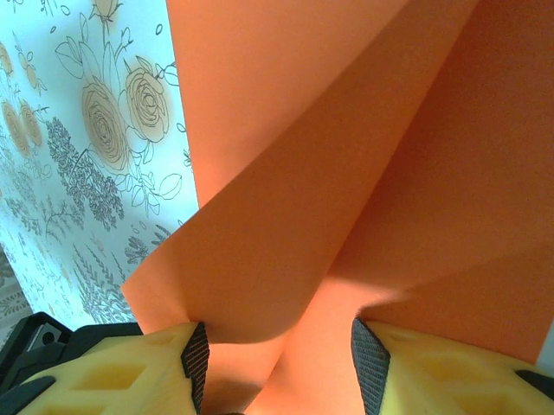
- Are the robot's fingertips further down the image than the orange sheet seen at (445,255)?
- Yes.
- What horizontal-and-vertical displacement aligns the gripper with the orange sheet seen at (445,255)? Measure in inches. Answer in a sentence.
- Aiming the tool tip at the orange sheet seen at (445,255) without moving forward requires 1.3 inches to the right and 1.3 inches up.
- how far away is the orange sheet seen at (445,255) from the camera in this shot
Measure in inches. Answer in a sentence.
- The orange sheet seen at (445,255) has a depth from the camera of 2.7 inches.
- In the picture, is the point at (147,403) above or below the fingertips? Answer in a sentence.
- In the picture, the point at (147,403) is below the fingertips.
